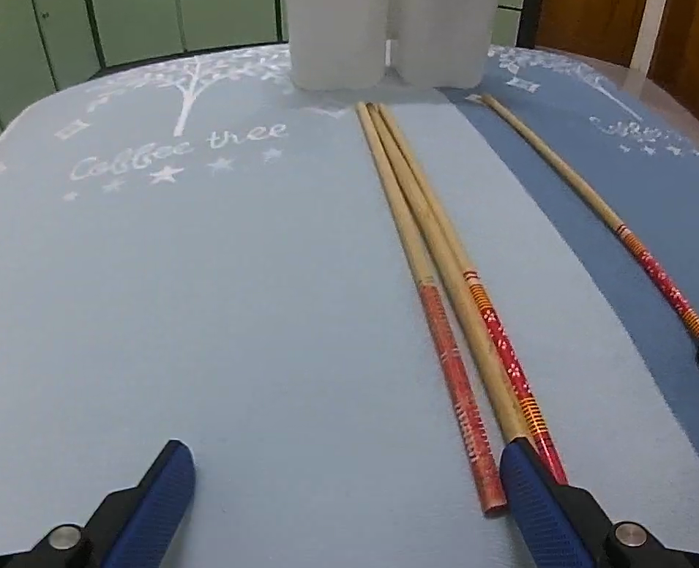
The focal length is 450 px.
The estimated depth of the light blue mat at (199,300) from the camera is 156 mm.
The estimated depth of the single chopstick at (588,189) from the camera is 206 mm.
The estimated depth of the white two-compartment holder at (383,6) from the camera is 254 mm.
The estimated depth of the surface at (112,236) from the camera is 183 mm.
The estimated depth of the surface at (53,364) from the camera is 135 mm.
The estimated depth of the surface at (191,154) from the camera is 229 mm.
